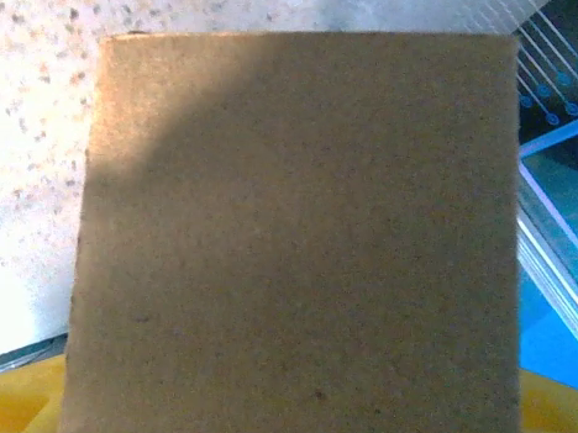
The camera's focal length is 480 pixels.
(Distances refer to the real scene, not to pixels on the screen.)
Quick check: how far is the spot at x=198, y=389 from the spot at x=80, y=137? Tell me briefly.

About 10.9cm apart.

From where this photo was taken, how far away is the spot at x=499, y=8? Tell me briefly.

About 39.2cm from the camera.

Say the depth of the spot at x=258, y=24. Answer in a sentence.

I'd estimate 14.4cm.

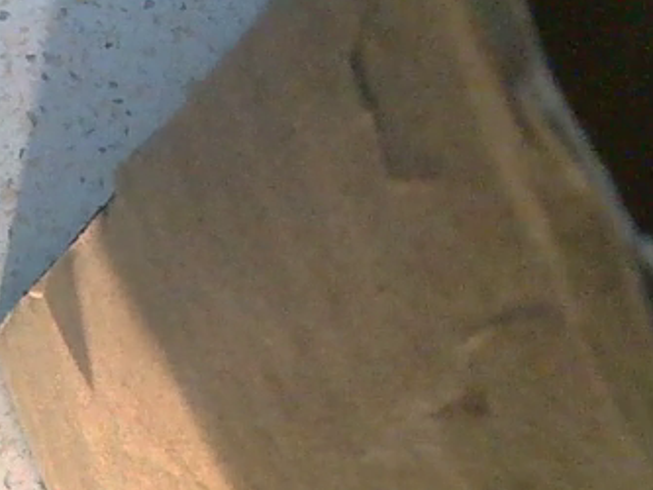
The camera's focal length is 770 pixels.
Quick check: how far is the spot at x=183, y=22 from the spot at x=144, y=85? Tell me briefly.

About 2.3cm apart.

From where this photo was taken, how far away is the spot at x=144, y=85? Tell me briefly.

About 19.7cm from the camera.

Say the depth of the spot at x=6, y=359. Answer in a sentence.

I'd estimate 15.1cm.

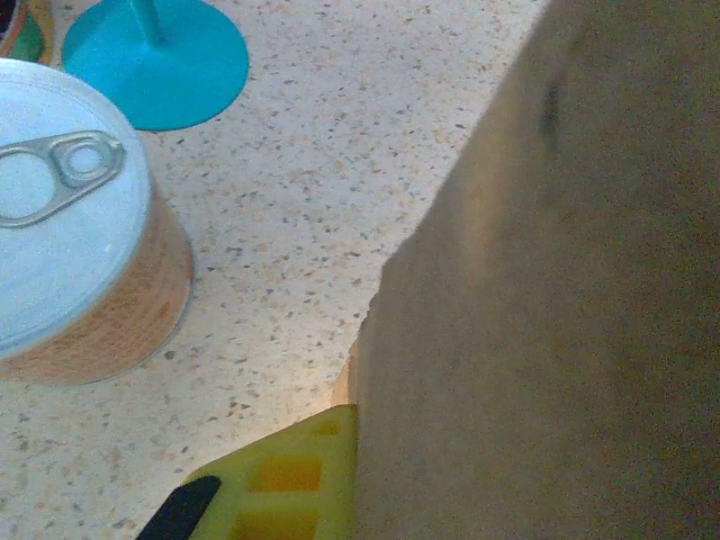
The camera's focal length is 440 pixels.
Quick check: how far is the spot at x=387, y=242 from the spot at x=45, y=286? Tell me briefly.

About 11.8cm apart.

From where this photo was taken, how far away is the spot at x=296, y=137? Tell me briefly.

About 18.8cm from the camera.

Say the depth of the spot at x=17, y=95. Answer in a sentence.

I'd estimate 10.5cm.

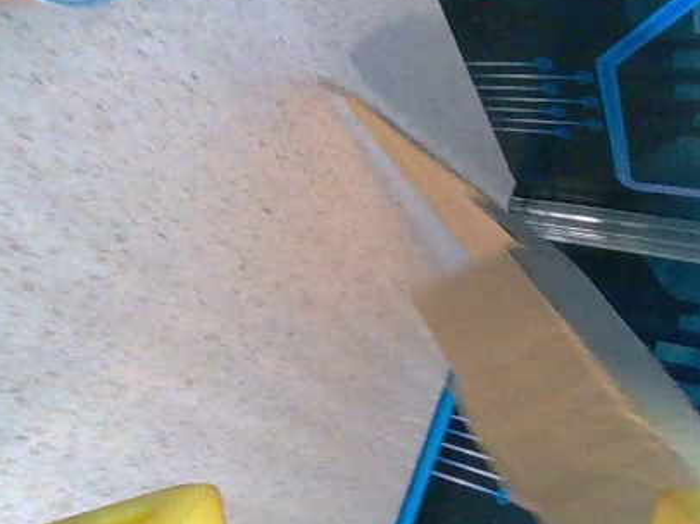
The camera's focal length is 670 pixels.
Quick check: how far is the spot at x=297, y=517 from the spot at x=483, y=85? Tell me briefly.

About 47.5cm apart.

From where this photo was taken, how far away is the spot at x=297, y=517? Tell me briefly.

About 57.7cm from the camera.

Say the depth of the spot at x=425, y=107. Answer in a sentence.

I'd estimate 64.4cm.

